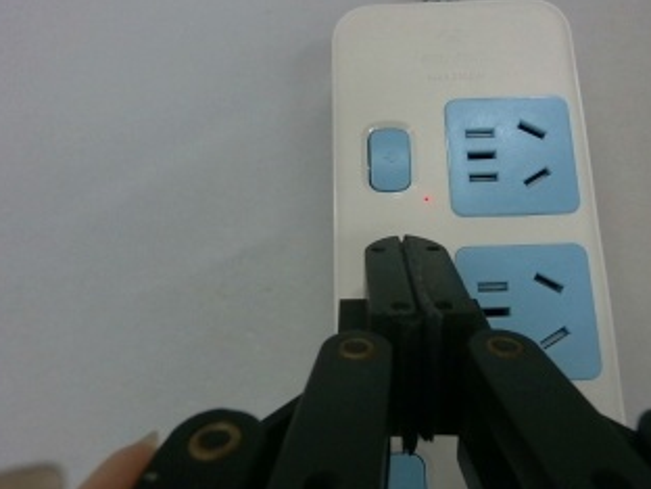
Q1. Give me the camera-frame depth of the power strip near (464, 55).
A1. I'd say 13.1cm.

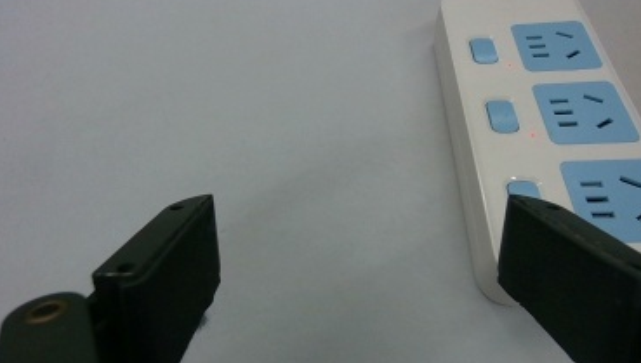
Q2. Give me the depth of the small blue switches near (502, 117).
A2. I'd say 16.5cm.

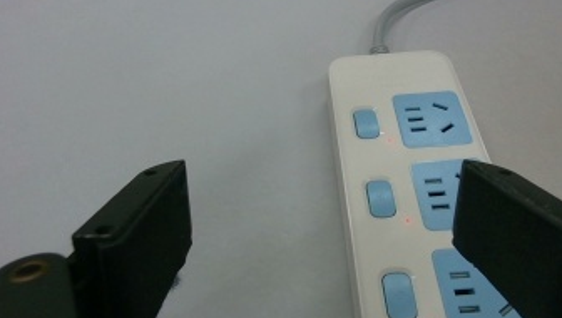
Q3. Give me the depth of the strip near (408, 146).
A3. I'd say 17.8cm.

